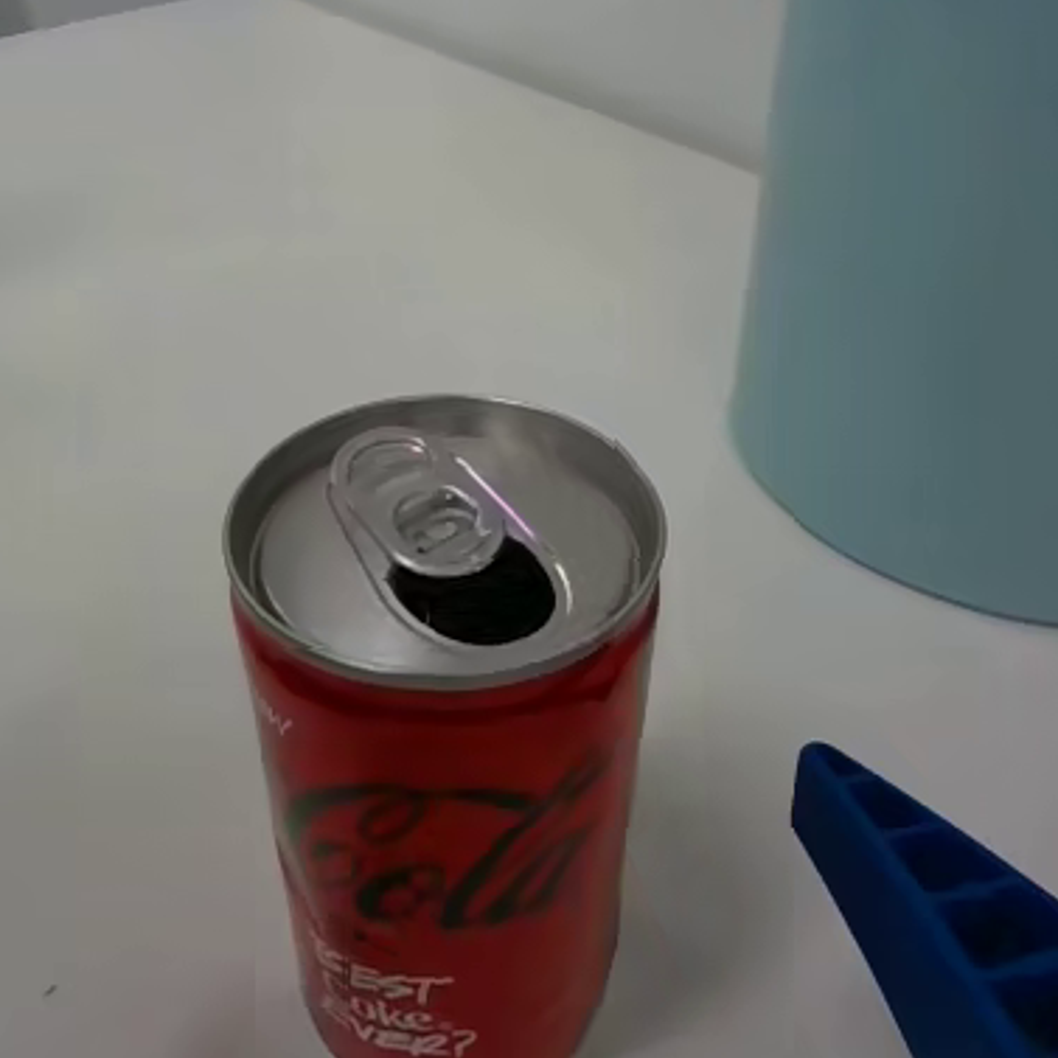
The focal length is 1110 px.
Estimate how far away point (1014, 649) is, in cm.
24.8
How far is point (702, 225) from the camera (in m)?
0.431
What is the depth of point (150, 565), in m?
0.287
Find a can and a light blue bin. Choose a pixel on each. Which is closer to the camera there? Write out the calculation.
Can: at (447, 750), depth ≈ 11.9 cm
Light blue bin: at (924, 77), depth ≈ 20.9 cm
Comparison: 11.9 < 20.9
Closer to the camera: can
